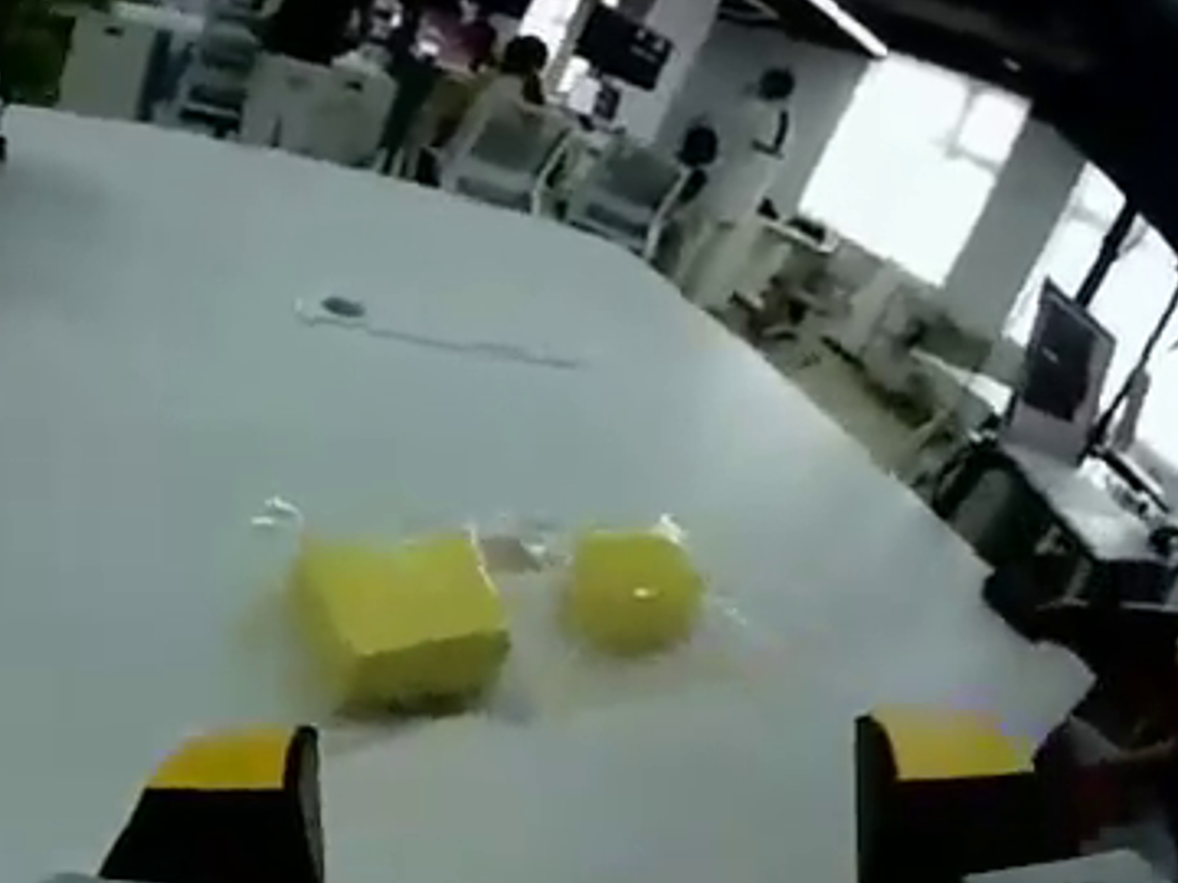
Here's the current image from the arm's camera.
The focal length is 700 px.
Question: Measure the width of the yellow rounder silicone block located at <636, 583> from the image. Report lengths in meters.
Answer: The yellow rounder silicone block located at <636, 583> is roughly 0.082 m across.

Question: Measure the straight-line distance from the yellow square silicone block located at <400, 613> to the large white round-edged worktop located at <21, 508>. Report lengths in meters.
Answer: Going straight from the yellow square silicone block located at <400, 613> to the large white round-edged worktop covers 0.209 m.

